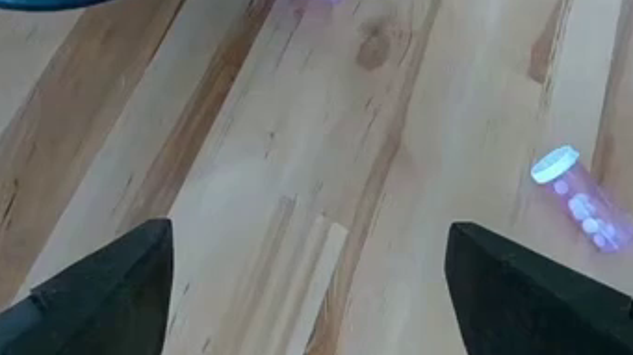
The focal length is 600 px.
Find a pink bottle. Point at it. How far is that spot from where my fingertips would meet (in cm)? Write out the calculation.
Where the fingertips would meet: pixel (323, 251), depth ≈ 11.0 cm
Pink bottle: pixel (604, 222), depth ≈ 34.7 cm
Forward = object depth − fingertip depth = 34.7 − 11.0 = 23.7 cm
Right of the fingertips ≈ 18.6 cm
Down from the fingertips ≈ 2.5 cm
Total distance = √(forward² + right² + down²) = √(23.7² + 18.6² + 2.5²) = 30.2 cm
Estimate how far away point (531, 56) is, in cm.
38.6
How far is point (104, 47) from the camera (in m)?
0.31
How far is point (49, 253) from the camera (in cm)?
27.3
